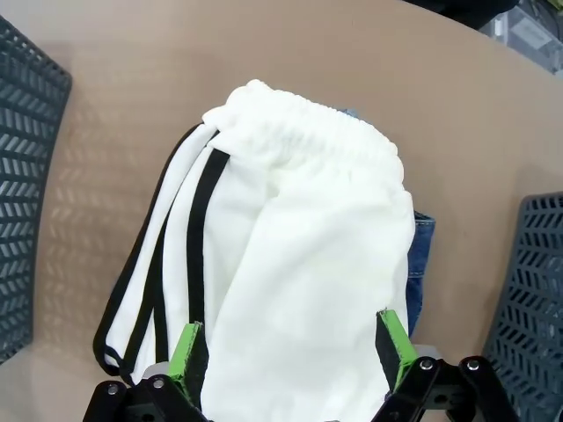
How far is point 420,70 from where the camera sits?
0.235 meters

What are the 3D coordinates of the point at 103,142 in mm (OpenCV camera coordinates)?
(-146, -57, 232)

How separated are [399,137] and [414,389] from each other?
203 millimetres

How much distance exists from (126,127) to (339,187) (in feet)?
0.594

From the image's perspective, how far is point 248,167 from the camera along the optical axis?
0.159m

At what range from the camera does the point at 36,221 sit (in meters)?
0.229

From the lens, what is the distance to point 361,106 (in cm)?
23.6

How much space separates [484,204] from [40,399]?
507 mm

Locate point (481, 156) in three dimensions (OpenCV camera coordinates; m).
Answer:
(0.180, -0.049, 0.240)

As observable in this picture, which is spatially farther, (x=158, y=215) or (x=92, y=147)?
(x=92, y=147)

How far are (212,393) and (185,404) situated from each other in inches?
4.13

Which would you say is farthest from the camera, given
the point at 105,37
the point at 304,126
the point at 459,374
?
the point at 105,37

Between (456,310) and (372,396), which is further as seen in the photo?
(456,310)

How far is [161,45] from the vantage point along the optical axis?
23.0cm

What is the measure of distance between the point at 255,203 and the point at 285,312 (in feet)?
0.192

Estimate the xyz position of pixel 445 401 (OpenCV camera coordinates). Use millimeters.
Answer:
(54, 62, 81)

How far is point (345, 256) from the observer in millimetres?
160

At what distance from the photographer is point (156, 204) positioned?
0.173 m

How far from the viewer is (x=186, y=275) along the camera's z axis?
0.163 meters

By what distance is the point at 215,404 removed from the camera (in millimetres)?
168

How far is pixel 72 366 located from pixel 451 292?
0.364 meters

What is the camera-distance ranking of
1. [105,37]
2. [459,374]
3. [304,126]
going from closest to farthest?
[459,374]
[304,126]
[105,37]

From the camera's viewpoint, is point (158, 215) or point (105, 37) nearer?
point (158, 215)
